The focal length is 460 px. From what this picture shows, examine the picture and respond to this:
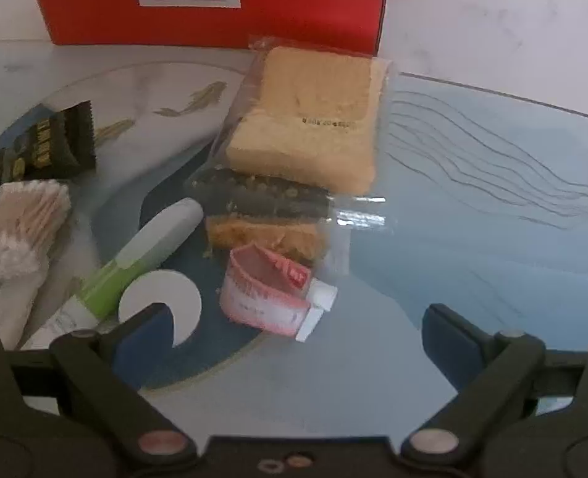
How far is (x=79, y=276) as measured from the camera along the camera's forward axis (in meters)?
0.220

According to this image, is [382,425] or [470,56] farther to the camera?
[470,56]

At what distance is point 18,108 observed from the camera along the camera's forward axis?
0.968 ft

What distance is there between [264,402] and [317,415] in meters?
0.023

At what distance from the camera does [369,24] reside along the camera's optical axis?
0.935 feet

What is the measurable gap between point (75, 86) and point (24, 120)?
4.7 centimetres

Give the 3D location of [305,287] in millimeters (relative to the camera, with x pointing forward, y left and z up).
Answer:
(199, -5, -21)

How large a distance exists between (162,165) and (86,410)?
0.210 m

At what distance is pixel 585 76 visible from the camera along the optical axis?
0.317 meters

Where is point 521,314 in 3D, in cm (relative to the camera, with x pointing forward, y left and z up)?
(20.8, -11.3, -4.0)

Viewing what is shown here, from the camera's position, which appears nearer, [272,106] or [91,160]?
[91,160]

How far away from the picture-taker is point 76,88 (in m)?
0.304

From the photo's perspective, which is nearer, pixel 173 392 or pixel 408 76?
pixel 173 392

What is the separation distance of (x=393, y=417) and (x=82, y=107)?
0.235m

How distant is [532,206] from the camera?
24.4cm

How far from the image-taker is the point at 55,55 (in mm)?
330

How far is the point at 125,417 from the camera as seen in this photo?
0.063 m
